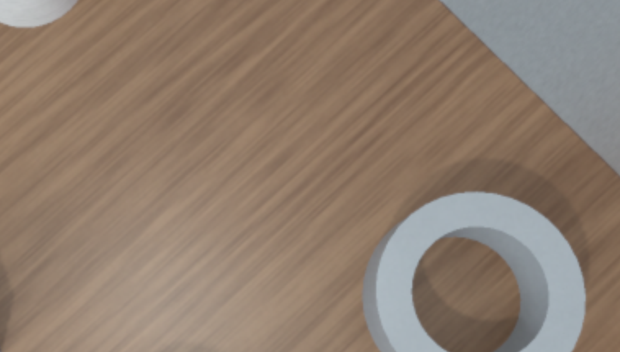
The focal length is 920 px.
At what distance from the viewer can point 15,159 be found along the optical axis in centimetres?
57.2

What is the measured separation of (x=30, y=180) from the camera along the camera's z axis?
1.872 ft

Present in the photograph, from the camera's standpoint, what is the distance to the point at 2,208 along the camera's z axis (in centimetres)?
56.5

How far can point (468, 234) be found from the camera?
58.0 centimetres

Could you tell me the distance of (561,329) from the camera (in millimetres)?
539
